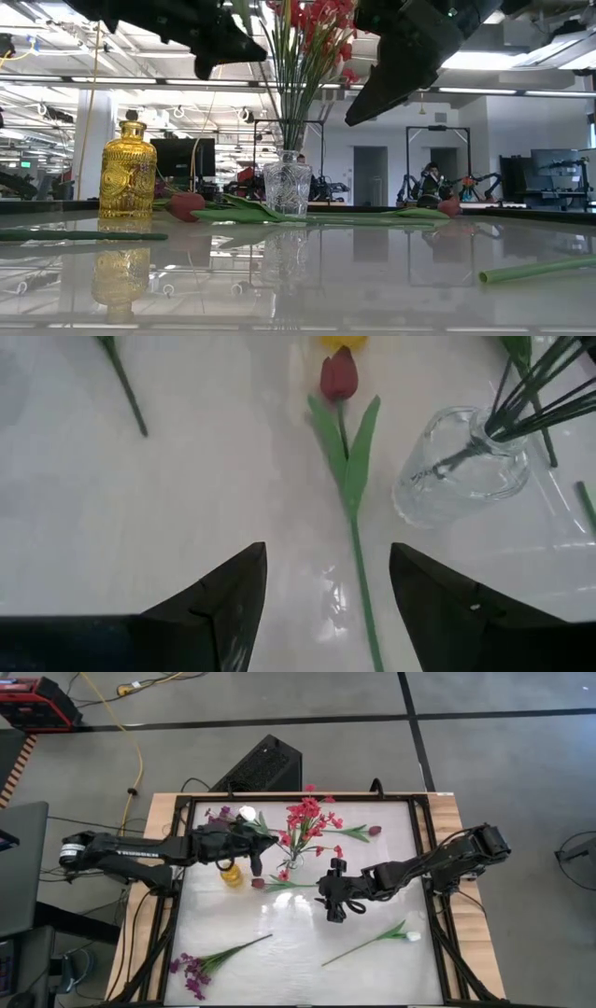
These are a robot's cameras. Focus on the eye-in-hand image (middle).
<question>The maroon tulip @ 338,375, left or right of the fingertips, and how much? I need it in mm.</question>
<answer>22 millimeters right</answer>
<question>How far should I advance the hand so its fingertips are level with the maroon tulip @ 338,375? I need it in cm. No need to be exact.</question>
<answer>20 centimeters</answer>
